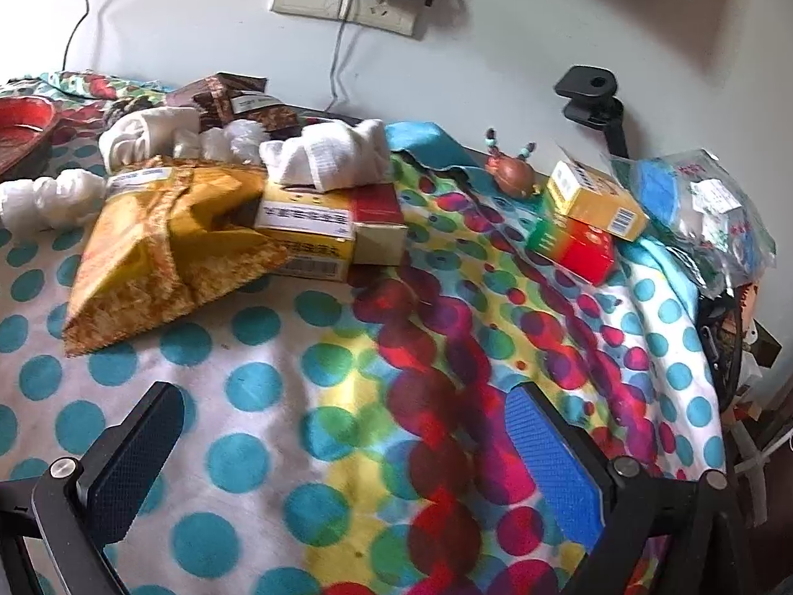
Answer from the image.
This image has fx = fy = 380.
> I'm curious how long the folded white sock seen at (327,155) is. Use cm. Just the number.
7.2
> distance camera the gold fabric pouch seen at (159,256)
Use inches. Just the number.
6.0
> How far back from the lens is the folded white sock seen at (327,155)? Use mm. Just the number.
200
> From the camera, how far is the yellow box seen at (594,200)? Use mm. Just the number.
265
